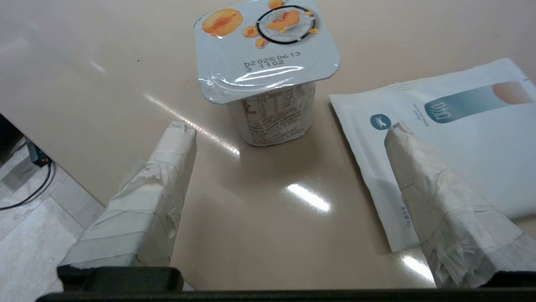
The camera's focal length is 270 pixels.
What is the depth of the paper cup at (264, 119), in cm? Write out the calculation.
True size ≈ 4.5 cm
Edge pixels: (238, 127), (312, 107)
Size in pixels = sqrt((312 - 238)^2 + (127 - 107)^2) = 77 px
Depth = focal length * true size / size in pixels = 270 * 4.5 / 77 = 15.8 cm
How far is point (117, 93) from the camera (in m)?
0.207
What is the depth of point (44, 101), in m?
0.211
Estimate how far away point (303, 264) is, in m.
0.139
